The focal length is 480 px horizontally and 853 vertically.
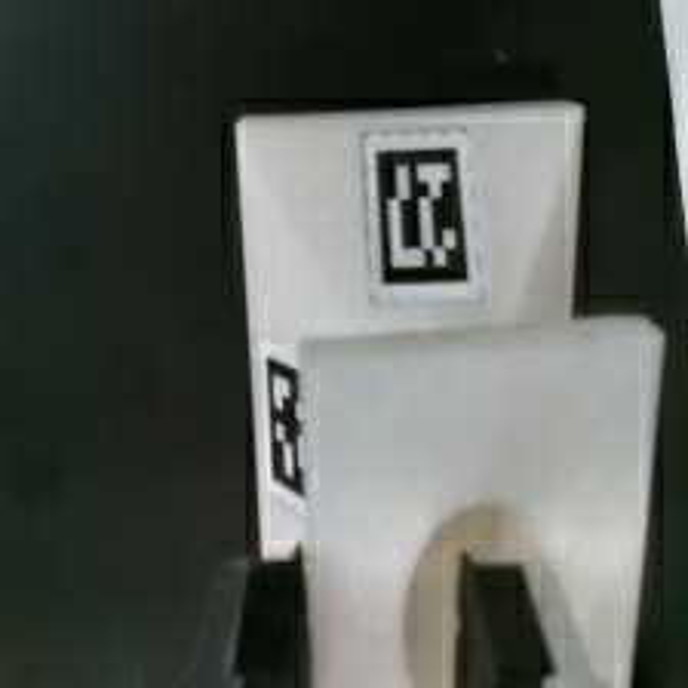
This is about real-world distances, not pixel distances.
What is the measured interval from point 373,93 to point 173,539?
9.3 cm

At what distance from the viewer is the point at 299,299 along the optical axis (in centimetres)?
11.4

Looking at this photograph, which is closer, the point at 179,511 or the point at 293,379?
the point at 293,379

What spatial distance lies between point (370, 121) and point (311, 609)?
6.7cm

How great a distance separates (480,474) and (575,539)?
0.018 metres

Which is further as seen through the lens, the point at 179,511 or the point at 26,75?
the point at 179,511

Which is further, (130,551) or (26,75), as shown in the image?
(130,551)

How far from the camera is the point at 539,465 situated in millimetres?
77

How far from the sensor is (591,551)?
8.0 centimetres

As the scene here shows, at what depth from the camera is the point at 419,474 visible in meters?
0.075

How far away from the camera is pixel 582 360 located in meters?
0.075

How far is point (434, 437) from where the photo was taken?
0.245 ft

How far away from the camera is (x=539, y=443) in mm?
76

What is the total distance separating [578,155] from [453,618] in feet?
0.264

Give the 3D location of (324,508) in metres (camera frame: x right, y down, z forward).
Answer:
(-0.004, 0.015, 0.076)

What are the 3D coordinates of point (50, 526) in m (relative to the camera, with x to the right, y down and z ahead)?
(-0.087, 0.031, 0.142)

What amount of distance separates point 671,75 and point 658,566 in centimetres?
8.9

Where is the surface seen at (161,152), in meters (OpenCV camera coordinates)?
(-0.049, -0.027, 0.126)

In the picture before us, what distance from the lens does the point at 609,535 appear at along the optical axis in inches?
3.15

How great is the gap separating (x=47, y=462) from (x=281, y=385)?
0.072m

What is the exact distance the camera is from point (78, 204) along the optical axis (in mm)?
127
